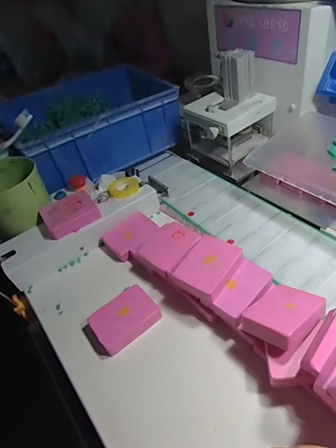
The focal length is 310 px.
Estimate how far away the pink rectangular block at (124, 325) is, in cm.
39.4
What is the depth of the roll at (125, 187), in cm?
53.7
